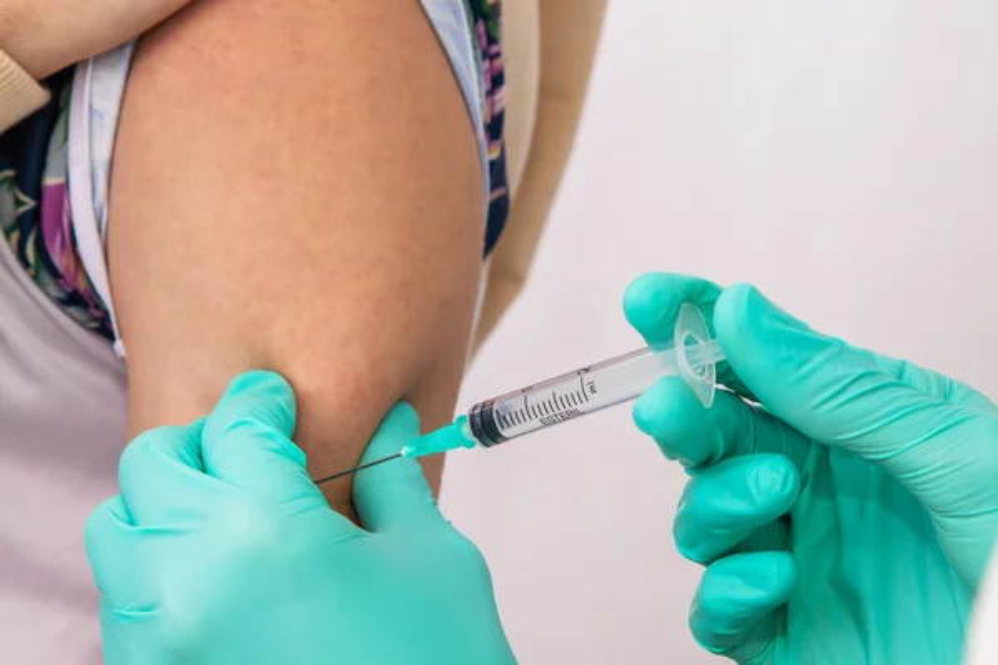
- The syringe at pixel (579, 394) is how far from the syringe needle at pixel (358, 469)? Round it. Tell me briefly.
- They're about 5 cm apart.
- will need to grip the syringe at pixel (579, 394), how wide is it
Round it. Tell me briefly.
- Around 1 cm, I'd say.
